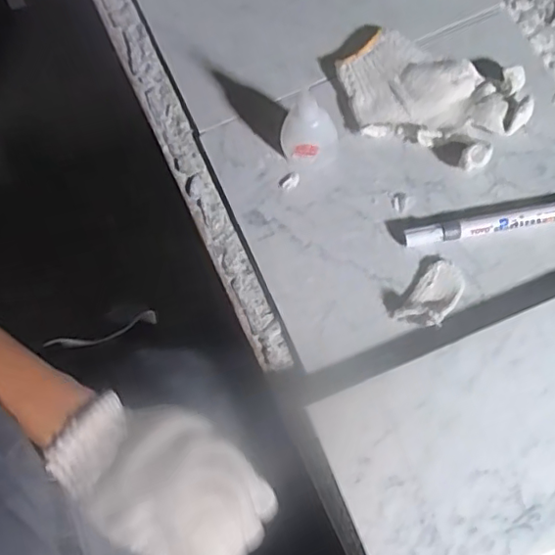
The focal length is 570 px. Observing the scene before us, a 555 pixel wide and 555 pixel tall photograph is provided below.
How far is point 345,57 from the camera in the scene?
1.638 feet

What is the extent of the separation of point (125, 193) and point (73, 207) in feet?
0.470

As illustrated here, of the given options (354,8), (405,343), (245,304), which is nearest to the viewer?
(405,343)

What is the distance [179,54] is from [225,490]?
390 mm

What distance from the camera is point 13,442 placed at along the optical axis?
301 millimetres

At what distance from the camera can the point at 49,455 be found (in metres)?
0.370

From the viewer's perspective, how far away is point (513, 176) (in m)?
0.469

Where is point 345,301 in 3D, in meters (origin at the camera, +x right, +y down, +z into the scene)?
(0.054, 0.020, 0.448)

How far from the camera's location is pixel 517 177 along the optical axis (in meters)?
0.468

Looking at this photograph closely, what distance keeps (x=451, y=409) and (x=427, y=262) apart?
0.394ft

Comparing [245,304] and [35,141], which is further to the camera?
[35,141]

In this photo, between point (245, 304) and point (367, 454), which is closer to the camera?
point (367, 454)

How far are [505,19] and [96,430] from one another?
49.8 centimetres

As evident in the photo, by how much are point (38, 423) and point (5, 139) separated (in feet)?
4.568

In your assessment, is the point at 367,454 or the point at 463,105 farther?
the point at 463,105

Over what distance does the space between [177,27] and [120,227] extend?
1.149m

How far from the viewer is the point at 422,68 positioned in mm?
492

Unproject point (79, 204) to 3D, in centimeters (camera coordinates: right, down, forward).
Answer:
(-54.0, -20.0, 161.3)

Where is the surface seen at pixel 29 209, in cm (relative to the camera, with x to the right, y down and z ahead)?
(-66.0, -17.9, 158.1)

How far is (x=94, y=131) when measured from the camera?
63.17 inches

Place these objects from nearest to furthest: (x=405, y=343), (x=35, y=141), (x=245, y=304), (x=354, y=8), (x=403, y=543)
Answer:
(x=403, y=543)
(x=405, y=343)
(x=245, y=304)
(x=354, y=8)
(x=35, y=141)

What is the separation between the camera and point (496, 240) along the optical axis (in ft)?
1.467

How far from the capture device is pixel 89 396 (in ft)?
1.286
